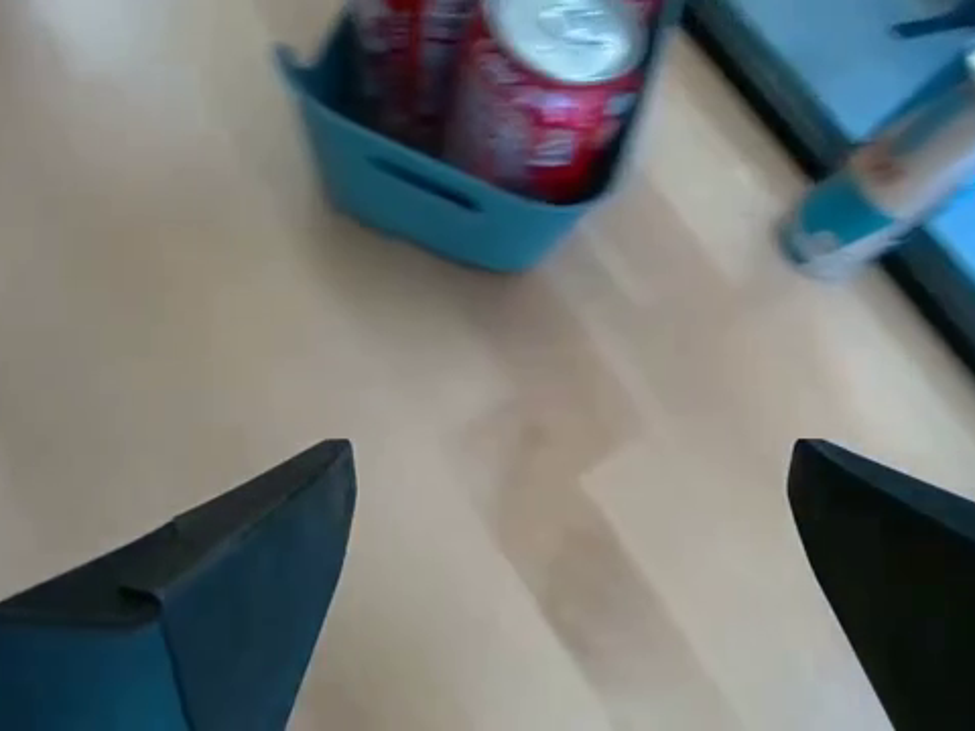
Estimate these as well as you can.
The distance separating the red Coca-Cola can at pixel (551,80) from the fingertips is 160 millimetres.
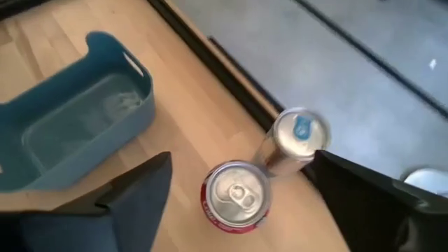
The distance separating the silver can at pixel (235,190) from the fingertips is 93 millimetres.
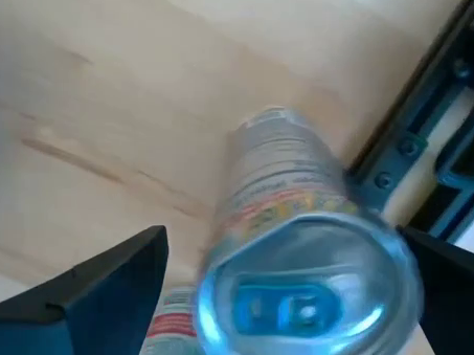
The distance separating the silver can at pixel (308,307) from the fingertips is 29 millimetres.
